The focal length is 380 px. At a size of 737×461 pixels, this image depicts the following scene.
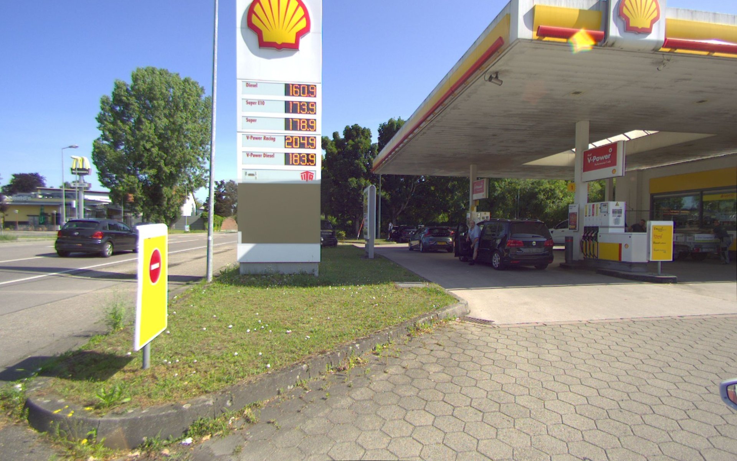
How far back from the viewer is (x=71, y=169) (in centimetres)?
4294

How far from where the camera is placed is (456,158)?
853 inches

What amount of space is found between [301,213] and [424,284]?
3680 mm

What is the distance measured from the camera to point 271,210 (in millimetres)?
9299

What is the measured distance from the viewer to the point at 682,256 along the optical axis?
14.2 m

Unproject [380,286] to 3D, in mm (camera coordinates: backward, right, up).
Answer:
(-7266, 182, -980)

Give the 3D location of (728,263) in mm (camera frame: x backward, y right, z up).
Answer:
(-11799, 11152, -899)

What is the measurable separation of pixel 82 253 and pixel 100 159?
57986 millimetres

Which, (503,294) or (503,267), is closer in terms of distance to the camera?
(503,294)

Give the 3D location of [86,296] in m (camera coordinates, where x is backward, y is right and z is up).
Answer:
(-6.30, -4.74, -1.01)

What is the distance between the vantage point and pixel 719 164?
17.6 m

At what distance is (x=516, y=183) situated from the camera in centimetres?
3573

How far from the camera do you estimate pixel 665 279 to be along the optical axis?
8.79m

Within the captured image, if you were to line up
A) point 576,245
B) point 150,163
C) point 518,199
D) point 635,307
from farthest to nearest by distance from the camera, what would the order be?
point 150,163, point 518,199, point 576,245, point 635,307

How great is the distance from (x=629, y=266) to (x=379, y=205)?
33.4m

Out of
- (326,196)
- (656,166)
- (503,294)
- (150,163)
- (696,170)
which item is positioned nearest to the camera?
(503,294)

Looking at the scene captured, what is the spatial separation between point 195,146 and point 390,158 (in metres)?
52.3

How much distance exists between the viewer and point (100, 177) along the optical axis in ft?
199

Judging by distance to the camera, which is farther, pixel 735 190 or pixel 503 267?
pixel 735 190

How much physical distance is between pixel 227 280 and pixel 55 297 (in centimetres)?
271

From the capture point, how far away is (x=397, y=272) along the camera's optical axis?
873cm

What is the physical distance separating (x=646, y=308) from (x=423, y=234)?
13979 mm
